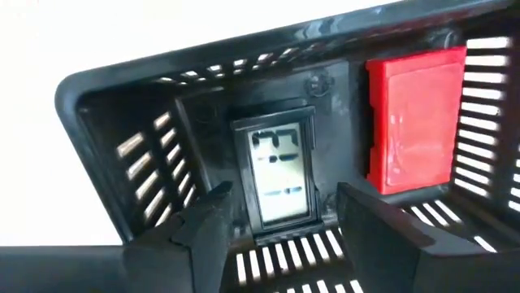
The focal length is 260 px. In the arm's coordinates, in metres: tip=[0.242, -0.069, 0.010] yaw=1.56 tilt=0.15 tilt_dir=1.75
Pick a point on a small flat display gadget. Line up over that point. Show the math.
Small flat display gadget: at (279, 176)
Where the gripper would land: (279, 180)
Error right in the image ≈ 0.000 m
Error up in the image ≈ 0.002 m
Image right, in the arm's axes = (cos(yaw), sin(yaw)) = (cos(1.56), sin(1.56)) = (0.011, 1.000)
Image up, in the arm's axes = (-sin(yaw), cos(yaw)) = (-1.000, 0.011)
Move = error right × image right + error up × image up = 0.000 × (0.011, 1.000) + 0.002 × (-1.000, 0.011) = (-0.002, 0.000) m
New position = tip + move = (0.242, -0.069) + (-0.002, 0.000) = (0.240, -0.069) m
Length of the move = √((-0.002)² + 0.000²) = 0.002 m
Lined up before the move (within 0.02 m)? 0.002 < 0.02, so yes
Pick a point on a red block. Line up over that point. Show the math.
Red block: at (410, 122)
Where the gripper would land: (279, 180)
Error right in the image ≈ 0.055 m
Error up in the image ≈ 0.028 m
Image right, in the arm's axes = (cos(yaw), sin(yaw)) = (cos(1.56), sin(1.56)) = (0.011, 1.000)
Image up, in the arm's axes = (-sin(yaw), cos(yaw)) = (-1.000, 0.011)
Move = error right × image right + error up × image up = 0.055 × (0.011, 1.000) + 0.028 × (-1.000, 0.011) = (-0.027, 0.055) m
New position = tip + move = (0.242, -0.069) + (-0.027, 0.055) = (0.215, -0.014) m
Length of the move = √((-0.027)² + 0.055²) = 0.061 m
Lined up before the move (within 0.02 m)? 0.061 ≥ 0.02, so no
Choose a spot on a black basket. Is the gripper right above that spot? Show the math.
Black basket: at (122, 146)
Where the gripper would land: (279, 180)
Error right in the image ≈ -0.053 m
Error up in the image ≈ 0.029 m
Image right, in the arm's axes = (cos(yaw), sin(yaw)) = (cos(1.56), sin(1.56)) = (0.011, 1.000)
Image up, in the arm's axes = (-sin(yaw), cos(yaw)) = (-1.000, 0.011)
Move = error right × image right + error up × image up = -0.053 × (0.011, 1.000) + 0.029 × (-1.000, 0.011) = (-0.030, -0.053) m
New position = tip + move = (0.242, -0.069) + (-0.030, -0.053) = (0.212, -0.122) m
Length of the move = √((-0.030)² + (-0.053)²) = 0.061 m
Lined up (within 0.02 m)? 0.061 ≥ 0.02, so no
